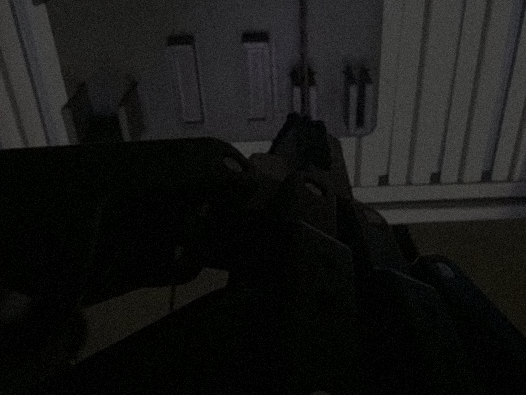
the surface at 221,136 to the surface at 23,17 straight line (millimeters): 143
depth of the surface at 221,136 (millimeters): 373
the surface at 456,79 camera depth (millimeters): 360
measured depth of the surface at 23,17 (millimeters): 339
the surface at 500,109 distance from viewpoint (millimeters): 376
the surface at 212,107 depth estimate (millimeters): 362
